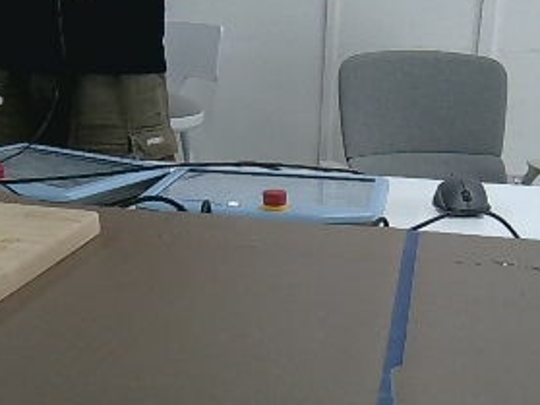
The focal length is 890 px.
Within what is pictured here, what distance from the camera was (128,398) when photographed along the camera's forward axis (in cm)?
41.4

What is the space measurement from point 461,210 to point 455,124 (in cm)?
110.0

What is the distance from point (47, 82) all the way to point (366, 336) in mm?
1348

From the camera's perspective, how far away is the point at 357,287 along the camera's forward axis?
0.578 metres

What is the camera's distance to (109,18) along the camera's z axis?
5.640 feet

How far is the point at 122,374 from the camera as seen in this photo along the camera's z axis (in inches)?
17.32

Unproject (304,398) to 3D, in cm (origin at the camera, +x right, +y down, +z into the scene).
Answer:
(1.7, 9.3, 41.9)

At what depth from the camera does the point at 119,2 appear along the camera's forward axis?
5.647 ft

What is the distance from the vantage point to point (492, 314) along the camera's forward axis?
0.538m

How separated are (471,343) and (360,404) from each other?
104mm

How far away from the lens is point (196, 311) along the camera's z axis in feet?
1.738

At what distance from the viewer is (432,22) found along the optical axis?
2515 millimetres

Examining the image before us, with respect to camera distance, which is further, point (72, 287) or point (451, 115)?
point (451, 115)

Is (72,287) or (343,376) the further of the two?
(72,287)

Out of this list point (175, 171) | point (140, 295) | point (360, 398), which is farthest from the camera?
point (175, 171)

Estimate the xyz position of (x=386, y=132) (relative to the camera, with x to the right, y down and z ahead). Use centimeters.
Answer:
(28.3, -16.8, 220.1)

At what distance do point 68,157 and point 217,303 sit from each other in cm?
80.1

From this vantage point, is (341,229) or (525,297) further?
(341,229)

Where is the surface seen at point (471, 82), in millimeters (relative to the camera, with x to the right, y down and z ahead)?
(489, -289, 2204)

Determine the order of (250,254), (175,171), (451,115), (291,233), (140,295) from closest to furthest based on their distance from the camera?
1. (140,295)
2. (250,254)
3. (291,233)
4. (175,171)
5. (451,115)

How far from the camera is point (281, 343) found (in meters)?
0.484

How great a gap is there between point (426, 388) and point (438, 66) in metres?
1.828

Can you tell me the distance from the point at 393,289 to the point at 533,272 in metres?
0.115
